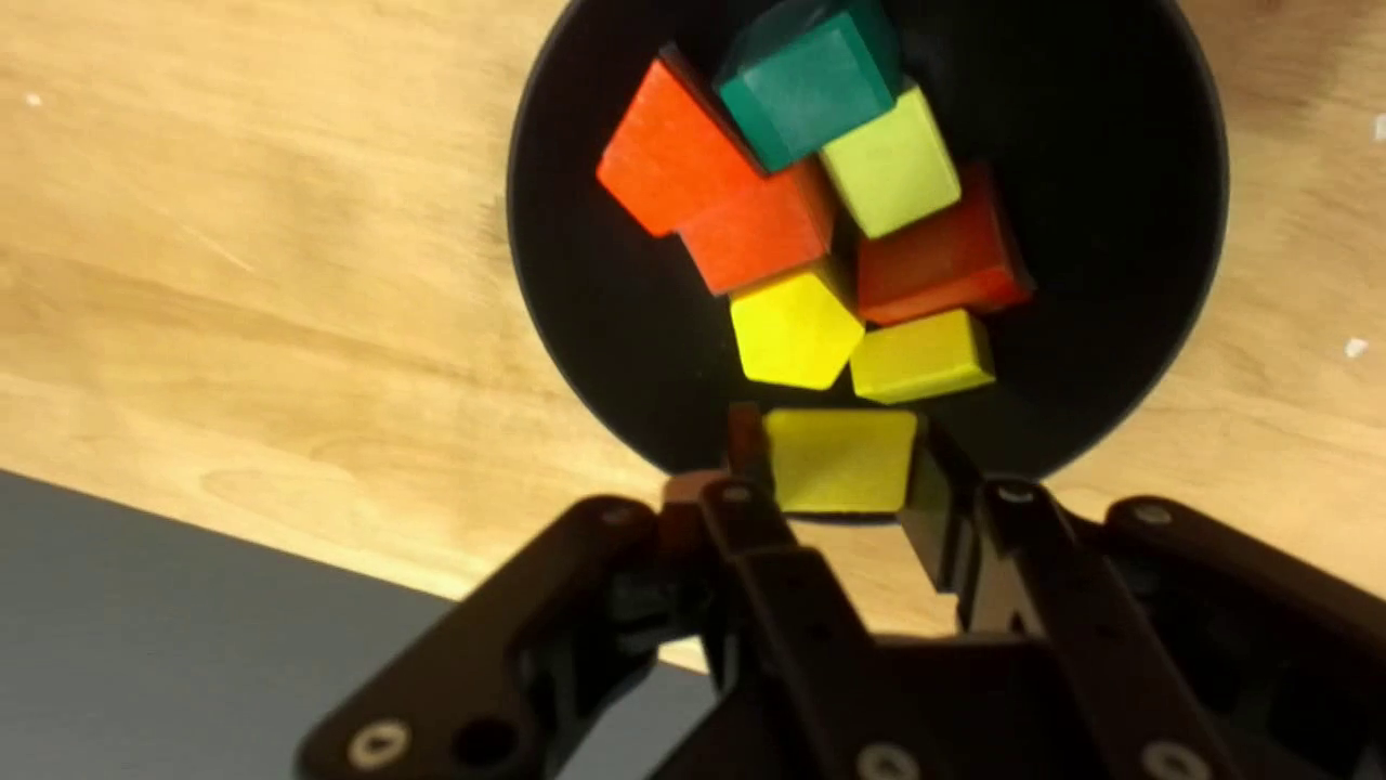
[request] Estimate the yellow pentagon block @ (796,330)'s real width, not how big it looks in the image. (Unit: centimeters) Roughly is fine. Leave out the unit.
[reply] 4
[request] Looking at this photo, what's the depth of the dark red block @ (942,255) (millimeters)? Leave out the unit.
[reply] 218
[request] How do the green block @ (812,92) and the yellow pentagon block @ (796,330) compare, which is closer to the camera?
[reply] green block
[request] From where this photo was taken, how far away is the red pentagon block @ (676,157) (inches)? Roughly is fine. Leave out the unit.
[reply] 8
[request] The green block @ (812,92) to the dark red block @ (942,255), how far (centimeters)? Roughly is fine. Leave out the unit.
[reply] 6
